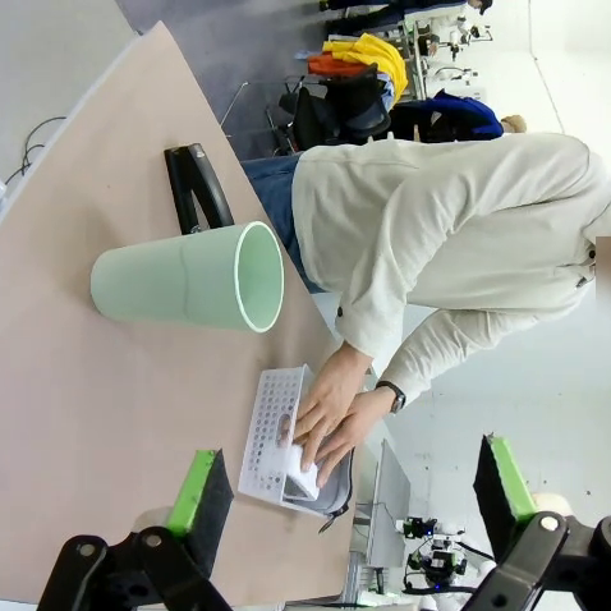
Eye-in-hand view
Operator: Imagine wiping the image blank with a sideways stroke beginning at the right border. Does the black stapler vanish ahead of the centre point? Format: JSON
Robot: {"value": "no"}
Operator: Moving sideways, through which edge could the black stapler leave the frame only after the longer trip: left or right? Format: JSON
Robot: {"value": "right"}
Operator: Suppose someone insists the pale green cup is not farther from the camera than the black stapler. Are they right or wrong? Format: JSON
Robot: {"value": "right"}
